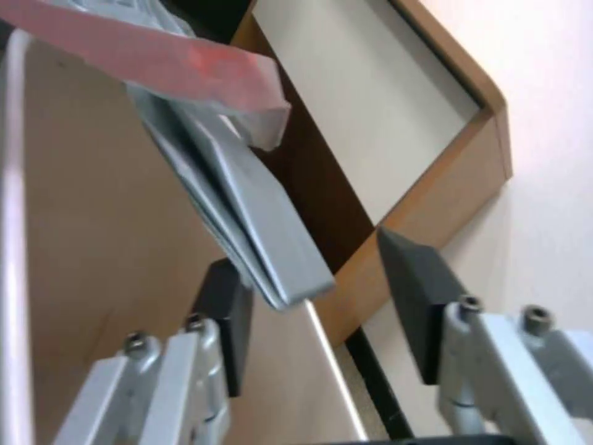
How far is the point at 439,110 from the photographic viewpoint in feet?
1.07

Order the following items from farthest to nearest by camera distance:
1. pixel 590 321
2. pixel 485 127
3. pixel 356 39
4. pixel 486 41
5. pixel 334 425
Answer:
pixel 486 41, pixel 590 321, pixel 356 39, pixel 485 127, pixel 334 425

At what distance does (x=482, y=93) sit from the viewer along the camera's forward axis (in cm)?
28.8

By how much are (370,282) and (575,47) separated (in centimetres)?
46.9

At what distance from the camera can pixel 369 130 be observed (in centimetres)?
37.4

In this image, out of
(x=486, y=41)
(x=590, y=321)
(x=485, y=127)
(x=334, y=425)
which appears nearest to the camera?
(x=334, y=425)

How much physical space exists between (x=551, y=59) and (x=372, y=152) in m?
0.42

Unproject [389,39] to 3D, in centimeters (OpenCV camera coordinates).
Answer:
(11.4, -16.8, 36.3)

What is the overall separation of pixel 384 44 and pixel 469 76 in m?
0.11

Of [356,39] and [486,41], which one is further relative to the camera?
[486,41]

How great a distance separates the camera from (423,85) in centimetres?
33.7

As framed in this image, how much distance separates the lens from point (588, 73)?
0.49 meters

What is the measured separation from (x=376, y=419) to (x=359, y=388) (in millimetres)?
60

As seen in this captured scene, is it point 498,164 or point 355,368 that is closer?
point 498,164

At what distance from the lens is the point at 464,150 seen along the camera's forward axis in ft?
1.03

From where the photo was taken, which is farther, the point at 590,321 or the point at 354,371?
the point at 354,371

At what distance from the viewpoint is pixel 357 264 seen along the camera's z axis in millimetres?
378

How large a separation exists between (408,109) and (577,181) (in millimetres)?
376

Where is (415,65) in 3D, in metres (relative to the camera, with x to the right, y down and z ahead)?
(0.138, -0.136, 0.344)

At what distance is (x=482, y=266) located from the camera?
56.9 cm

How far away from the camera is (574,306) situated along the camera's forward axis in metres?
0.49

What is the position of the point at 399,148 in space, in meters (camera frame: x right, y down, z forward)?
(0.122, -0.065, 0.351)

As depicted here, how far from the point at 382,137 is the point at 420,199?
73 millimetres
